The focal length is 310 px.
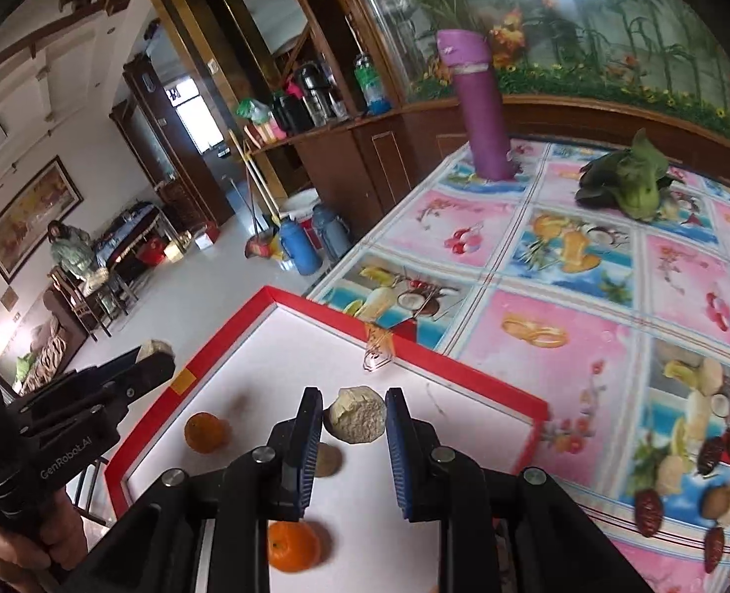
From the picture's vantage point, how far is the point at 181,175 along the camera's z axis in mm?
2890

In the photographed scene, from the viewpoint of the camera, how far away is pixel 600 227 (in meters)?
0.252

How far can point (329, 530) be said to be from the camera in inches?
5.45

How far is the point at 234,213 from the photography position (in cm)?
338.9

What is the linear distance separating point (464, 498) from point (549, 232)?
29.6 centimetres

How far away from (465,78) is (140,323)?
297.3 centimetres

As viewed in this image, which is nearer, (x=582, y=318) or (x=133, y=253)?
(x=582, y=318)

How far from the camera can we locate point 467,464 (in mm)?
71

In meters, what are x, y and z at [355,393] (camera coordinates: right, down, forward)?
(-0.003, 0.037, 0.114)

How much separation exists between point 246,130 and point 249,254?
0.975 m

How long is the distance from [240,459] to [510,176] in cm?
44.8

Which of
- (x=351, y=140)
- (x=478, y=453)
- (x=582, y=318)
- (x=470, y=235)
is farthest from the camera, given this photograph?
(x=351, y=140)

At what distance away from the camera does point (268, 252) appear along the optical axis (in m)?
2.096

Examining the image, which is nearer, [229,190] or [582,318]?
[582,318]

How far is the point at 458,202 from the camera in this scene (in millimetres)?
367

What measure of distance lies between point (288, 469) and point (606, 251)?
31.4 cm

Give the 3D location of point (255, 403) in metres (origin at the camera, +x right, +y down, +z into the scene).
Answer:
(-0.087, 0.084, 0.221)

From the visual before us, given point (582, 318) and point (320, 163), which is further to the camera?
point (320, 163)

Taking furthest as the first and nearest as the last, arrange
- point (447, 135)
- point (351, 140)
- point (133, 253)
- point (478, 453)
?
1. point (133, 253)
2. point (351, 140)
3. point (447, 135)
4. point (478, 453)

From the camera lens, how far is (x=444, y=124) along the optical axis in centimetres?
111.7

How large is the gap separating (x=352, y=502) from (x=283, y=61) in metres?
2.353

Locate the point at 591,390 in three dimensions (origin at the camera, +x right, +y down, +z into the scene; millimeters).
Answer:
(149, 58, 153)

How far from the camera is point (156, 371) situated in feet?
0.471
